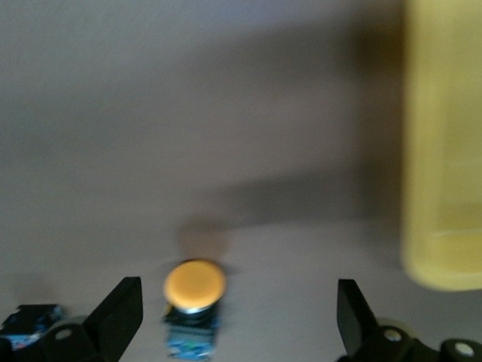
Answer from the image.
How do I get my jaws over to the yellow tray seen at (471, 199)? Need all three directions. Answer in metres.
About 0.14 m to the right, 0.03 m up and 0.05 m forward.
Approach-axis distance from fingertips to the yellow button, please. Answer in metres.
The yellow button is 0.06 m ahead.
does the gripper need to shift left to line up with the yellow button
yes
